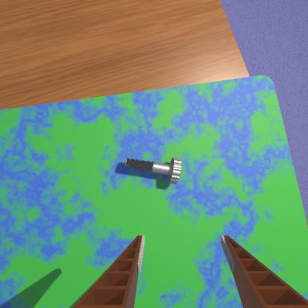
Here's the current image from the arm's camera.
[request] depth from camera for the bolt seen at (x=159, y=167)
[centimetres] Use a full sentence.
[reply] The bolt seen at (x=159, y=167) is at a depth of 24.6 cm.
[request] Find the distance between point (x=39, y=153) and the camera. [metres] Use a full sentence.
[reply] The depth of point (x=39, y=153) is 0.252 m.
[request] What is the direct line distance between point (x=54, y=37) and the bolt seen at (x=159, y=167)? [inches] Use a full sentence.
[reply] Going straight from point (x=54, y=37) to the bolt seen at (x=159, y=167) covers 7.6 in.
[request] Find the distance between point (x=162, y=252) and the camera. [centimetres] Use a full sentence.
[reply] Relative to the camera, point (x=162, y=252) sits at a depth of 25.7 cm.
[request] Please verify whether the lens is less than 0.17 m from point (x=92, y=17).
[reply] No
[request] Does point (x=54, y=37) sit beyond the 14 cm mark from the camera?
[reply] Yes
